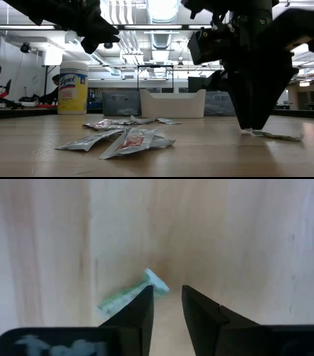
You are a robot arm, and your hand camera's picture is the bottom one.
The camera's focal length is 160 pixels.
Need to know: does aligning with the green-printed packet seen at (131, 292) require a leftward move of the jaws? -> yep
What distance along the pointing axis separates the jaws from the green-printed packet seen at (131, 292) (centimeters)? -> 0.7
